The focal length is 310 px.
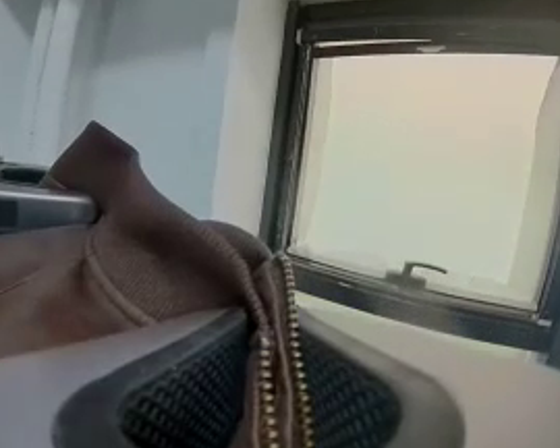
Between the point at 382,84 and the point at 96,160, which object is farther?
the point at 382,84

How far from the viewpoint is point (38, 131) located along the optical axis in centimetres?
86.6

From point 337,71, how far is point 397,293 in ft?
2.340

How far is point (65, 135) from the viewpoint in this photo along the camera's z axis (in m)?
1.047

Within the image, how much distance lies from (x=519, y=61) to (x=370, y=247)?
702mm

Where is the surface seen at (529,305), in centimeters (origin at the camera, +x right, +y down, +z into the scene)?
(68.6, 25.3, 76.1)

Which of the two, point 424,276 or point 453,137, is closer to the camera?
point 453,137

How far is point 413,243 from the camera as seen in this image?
3.034 feet

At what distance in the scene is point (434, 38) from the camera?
0.711 m

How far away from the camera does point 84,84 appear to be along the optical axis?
3.430 ft

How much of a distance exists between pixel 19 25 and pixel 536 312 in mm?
2194

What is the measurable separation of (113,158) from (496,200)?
939mm

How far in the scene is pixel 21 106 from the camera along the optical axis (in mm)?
914

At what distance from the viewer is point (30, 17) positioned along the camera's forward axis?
0.984 meters

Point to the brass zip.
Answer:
[303,401]

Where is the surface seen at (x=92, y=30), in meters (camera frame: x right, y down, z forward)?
(-0.775, -0.766, 0.991)

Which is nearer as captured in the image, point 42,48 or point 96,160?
point 96,160

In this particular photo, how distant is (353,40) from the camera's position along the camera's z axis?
0.815 m
